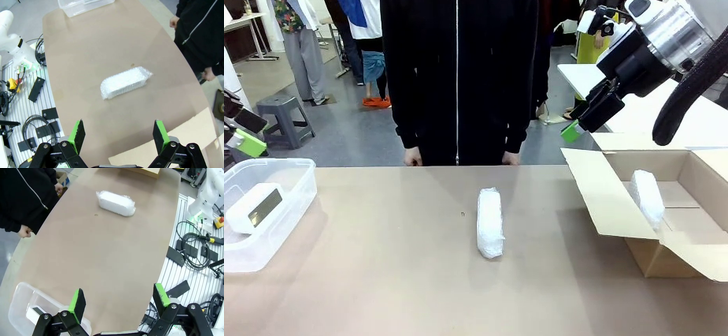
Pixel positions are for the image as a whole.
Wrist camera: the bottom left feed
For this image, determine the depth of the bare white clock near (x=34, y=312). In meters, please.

0.386 meters

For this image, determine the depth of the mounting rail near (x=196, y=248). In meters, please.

0.644 meters

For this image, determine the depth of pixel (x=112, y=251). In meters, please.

0.519 meters

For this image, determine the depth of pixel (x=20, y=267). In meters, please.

0.506 meters

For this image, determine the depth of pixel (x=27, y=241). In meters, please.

1.561 meters

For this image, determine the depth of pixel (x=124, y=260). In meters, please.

0.506 meters

